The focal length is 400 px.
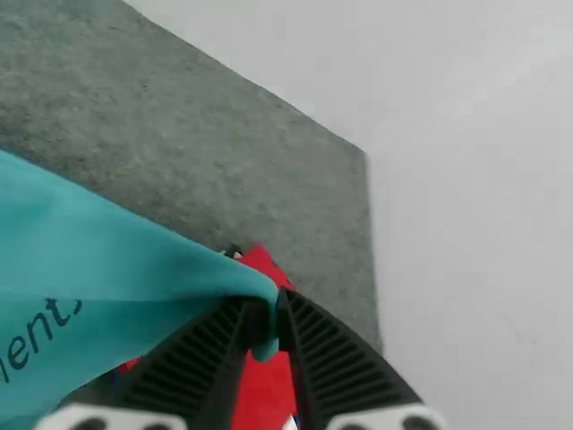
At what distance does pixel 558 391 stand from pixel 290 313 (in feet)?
1.340

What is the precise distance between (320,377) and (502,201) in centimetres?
47.8

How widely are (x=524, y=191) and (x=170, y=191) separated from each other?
0.401m

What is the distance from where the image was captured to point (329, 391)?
3.31 inches

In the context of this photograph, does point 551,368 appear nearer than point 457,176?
Yes

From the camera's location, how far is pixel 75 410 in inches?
2.79

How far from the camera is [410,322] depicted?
1.722ft

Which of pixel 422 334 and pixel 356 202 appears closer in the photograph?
pixel 422 334

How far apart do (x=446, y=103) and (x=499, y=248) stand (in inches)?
9.09

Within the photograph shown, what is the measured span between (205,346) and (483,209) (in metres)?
0.487

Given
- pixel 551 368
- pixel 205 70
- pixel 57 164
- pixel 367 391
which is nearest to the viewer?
pixel 367 391

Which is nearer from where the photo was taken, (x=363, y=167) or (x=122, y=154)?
(x=122, y=154)

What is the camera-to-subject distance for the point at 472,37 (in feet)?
1.658

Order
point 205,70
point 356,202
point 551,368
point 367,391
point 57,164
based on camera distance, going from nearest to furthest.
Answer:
1. point 367,391
2. point 57,164
3. point 551,368
4. point 205,70
5. point 356,202

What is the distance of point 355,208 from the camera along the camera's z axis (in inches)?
23.51

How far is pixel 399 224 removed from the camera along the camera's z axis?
0.586m

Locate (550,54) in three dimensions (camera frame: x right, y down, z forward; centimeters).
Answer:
(31.3, -19.8, 49.6)

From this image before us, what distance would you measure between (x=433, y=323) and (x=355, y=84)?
0.342 metres

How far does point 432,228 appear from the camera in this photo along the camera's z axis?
548 millimetres

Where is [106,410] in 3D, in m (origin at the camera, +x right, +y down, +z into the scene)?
(-0.033, 0.035, 0.072)

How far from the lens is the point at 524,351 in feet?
1.392

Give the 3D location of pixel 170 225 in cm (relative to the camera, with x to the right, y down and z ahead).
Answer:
(-11.7, 0.9, 37.8)

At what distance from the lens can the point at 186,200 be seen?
0.400m
